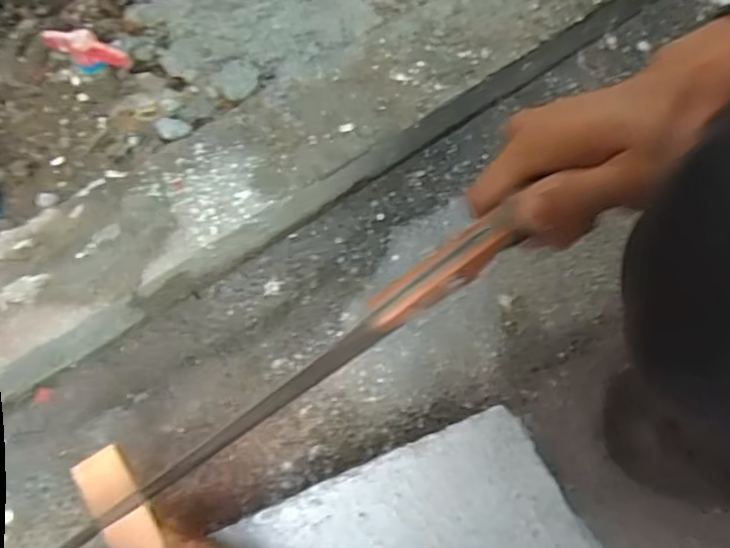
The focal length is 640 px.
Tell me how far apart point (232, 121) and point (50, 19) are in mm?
186

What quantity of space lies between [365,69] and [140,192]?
20.8 centimetres

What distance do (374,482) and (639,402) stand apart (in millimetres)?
193

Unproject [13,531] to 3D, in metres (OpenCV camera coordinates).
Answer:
(-0.242, 0.177, 0.441)

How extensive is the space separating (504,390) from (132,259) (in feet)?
0.965

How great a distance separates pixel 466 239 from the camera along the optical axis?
0.316 metres

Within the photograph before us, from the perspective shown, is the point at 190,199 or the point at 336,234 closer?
the point at 190,199

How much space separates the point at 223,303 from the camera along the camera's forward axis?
509mm

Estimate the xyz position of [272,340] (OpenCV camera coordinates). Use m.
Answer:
(-0.072, 0.053, 0.502)

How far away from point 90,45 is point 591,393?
477 millimetres

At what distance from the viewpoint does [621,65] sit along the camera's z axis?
2.037ft

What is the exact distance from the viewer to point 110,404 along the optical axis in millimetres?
475

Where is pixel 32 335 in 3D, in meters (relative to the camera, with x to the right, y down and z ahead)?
(-0.223, 0.042, 0.430)

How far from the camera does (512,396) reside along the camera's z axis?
495 millimetres

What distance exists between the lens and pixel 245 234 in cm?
48.5

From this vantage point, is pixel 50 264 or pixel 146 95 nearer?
pixel 50 264

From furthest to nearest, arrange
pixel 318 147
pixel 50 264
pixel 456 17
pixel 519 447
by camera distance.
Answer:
1. pixel 456 17
2. pixel 318 147
3. pixel 50 264
4. pixel 519 447

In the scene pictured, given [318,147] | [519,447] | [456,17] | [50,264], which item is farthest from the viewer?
[456,17]

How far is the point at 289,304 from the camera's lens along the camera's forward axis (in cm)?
51.4

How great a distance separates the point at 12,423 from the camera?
0.462 m

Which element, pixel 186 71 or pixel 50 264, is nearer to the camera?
pixel 50 264

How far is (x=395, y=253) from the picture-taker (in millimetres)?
534

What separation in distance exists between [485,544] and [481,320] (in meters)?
0.191
